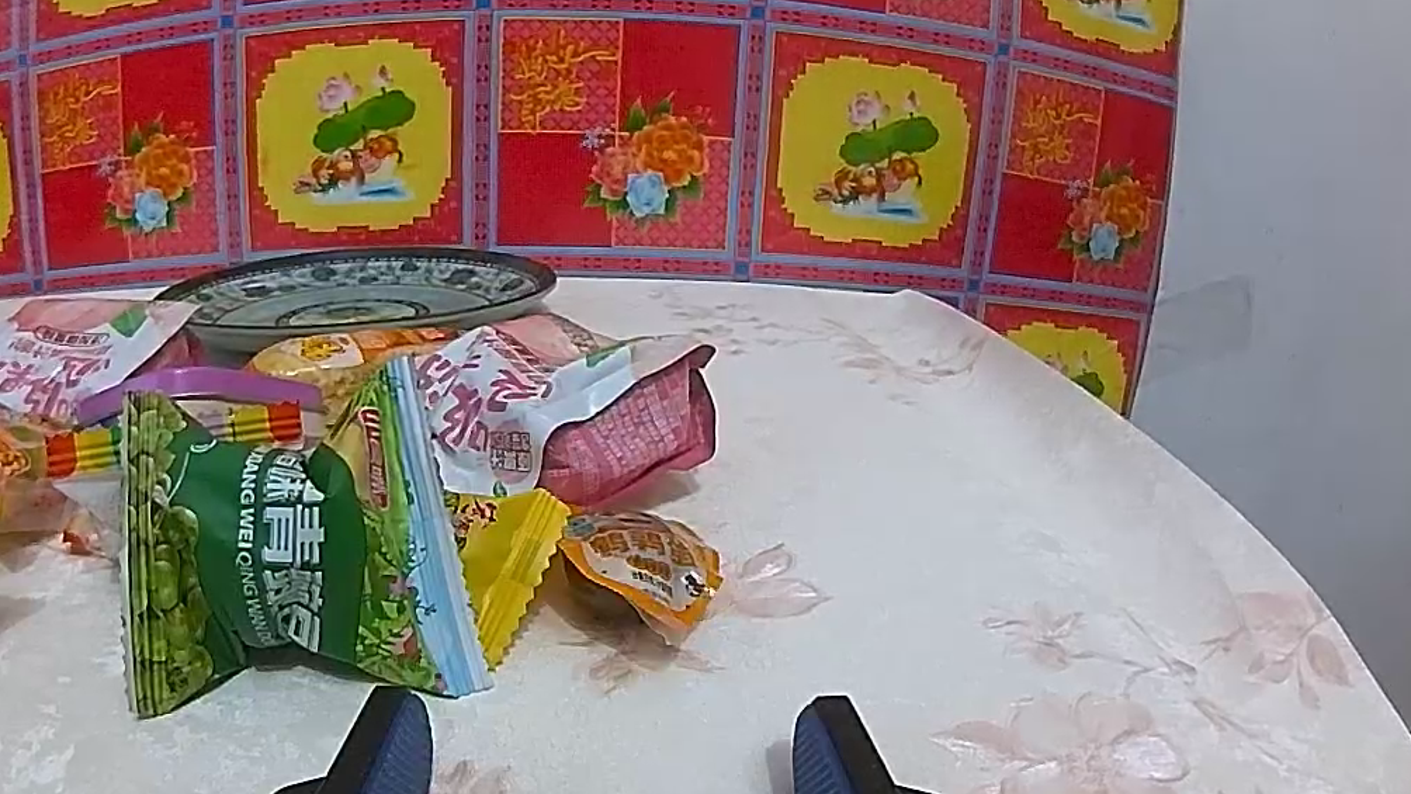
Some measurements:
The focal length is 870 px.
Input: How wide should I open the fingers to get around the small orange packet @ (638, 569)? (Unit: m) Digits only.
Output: 0.030
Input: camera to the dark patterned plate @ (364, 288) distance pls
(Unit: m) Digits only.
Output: 0.399
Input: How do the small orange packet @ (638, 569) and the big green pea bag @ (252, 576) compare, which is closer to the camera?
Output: big green pea bag
